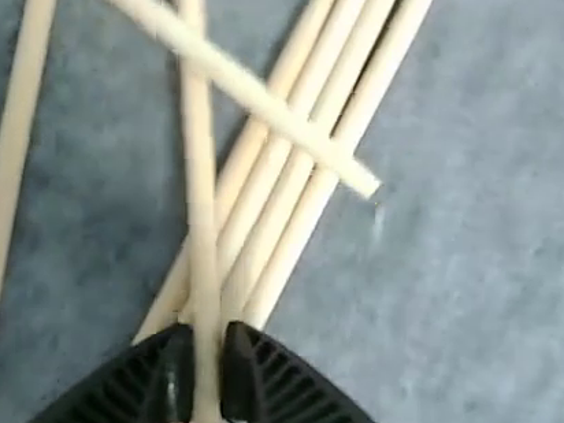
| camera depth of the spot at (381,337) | 15 cm. |
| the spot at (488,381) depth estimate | 15 cm. |
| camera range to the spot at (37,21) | 14 cm. |
